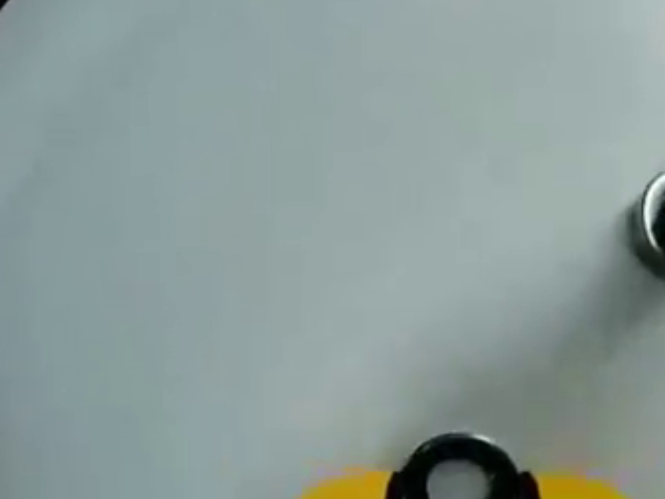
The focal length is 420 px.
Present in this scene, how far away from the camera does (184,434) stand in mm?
152

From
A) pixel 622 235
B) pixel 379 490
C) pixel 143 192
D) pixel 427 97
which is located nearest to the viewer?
pixel 379 490

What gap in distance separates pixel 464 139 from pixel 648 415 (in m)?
0.12

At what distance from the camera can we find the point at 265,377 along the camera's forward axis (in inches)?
5.74

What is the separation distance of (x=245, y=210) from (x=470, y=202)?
0.284ft

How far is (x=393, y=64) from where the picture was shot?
16.3 centimetres

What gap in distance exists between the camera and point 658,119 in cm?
12.3

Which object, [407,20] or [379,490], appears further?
[407,20]

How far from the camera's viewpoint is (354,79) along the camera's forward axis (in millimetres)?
167

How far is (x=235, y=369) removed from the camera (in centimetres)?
15.0

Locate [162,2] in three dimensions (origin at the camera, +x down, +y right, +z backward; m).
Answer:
(-0.168, -0.131, -0.239)

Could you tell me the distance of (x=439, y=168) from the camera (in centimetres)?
14.5

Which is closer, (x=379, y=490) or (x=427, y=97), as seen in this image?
(x=379, y=490)

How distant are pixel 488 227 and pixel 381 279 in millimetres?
40

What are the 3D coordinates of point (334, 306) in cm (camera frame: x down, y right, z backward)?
(1.9, 0.0, -14.4)

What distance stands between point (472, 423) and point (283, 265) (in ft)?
0.28

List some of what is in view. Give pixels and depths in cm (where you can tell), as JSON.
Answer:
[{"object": "dark metal ring-shaped washer", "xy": [458, 482]}, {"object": "round white table", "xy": [289, 164], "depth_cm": 16.4}]

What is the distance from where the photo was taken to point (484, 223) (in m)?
0.14
